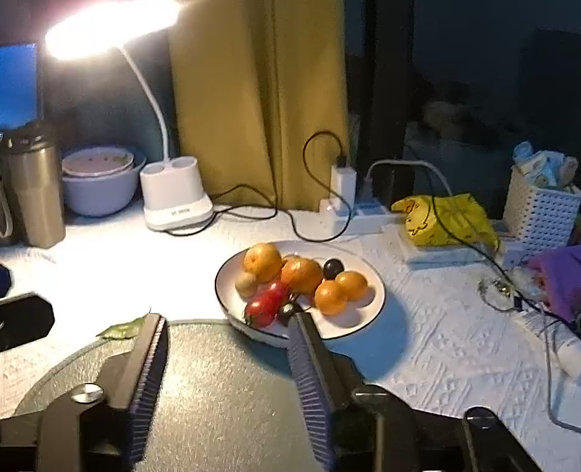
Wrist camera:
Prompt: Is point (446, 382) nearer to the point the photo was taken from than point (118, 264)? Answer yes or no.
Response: yes

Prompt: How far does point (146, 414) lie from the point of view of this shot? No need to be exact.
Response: 8cm

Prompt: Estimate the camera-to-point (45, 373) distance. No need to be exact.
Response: 28cm

